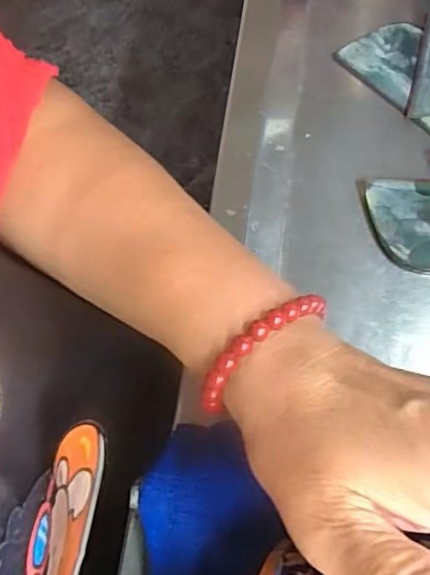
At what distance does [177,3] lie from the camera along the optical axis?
106.7 centimetres

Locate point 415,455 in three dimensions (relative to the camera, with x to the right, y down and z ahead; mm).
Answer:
(60, 49, 158)

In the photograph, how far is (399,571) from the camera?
142 mm

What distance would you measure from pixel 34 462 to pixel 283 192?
184mm

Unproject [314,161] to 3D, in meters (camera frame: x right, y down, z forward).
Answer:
(0.064, -0.080, 0.328)

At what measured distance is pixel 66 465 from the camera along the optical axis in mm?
279

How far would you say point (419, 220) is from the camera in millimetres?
295

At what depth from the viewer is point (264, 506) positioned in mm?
231

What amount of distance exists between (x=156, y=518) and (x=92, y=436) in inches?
2.67

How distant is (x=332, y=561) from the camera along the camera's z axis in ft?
0.517

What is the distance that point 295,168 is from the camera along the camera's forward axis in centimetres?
32.6

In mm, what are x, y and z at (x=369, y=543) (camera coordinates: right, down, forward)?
(43, 68, 150)

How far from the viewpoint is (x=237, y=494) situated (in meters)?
0.236

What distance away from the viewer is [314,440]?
6.72 inches
